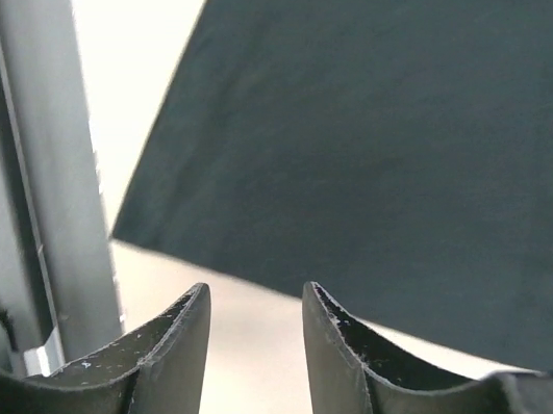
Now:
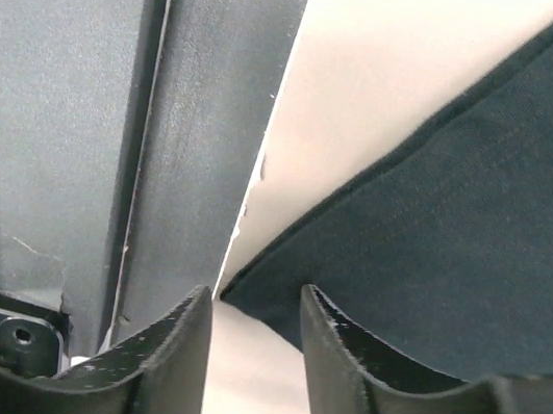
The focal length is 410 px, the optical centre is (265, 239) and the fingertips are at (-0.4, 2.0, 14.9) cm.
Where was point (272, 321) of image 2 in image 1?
[153, 243]
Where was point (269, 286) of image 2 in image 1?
[140, 211]
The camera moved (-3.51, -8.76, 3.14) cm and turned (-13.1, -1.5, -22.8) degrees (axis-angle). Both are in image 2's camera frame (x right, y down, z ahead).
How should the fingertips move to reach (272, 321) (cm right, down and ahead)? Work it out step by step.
In image 1: (153, 243)
Lens distortion: small
Without the rotation = (153, 243) rotated by (13.1, 1.5, 22.8) degrees = (187, 107)
Shift in y = 107 - 321 = -214 px
Pixels from centre = 107 - 239 = -132 px
Depth = (focal length * move down - pixels from centre * move ahead) / shift = (410 * (-8.76) - (-132) * 3.14) / (-214) = (-3591.6 - (-414.48)) / (-214) = -3177.12 / (-214) = 14.8 cm
Right of the camera = (x - centre x) * depth / focal length = (272 - 265) * 14.8 / 410 = 0.3 cm
Down from the camera = (y - centre y) * depth / focal length = (321 - 239) * 14.8 / 410 = 3.0 cm
Offset = (right, down, depth) - fingertips = (0.3, 3.0, 14.8) - (-0.4, 2.0, 14.9) = (0.7, 1.0, -0.1) cm
Between the fingers? yes
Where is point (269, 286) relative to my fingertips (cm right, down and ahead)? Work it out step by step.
In image 1: (140, 211)
Lens distortion: small
Without the rotation = (140, 211) rotated by (13.1, 1.5, 22.8) degrees = (185, 69)
Shift in y = 69 - 286 = -217 px
Pixels from centre = 69 - 239 = -170 px
Depth = (focal length * move down - pixels from centre * move ahead) / shift = (410 * (-8.76) - (-170) * 3.14) / (-217) = (-3591.6 - (-533.8)) / (-217) = -3057.8 / (-217) = 14.1 cm
Right of the camera = (x - centre x) * depth / focal length = (269 - 265) * 14.1 / 410 = 0.1 cm
Down from the camera = (y - centre y) * depth / focal length = (286 - 239) * 14.1 / 410 = 1.6 cm
Offset = (right, down, depth) - fingertips = (0.1, 1.6, 14.1) - (-0.4, 2.0, 14.9) = (0.5, -0.4, -0.8) cm
Between the fingers? yes
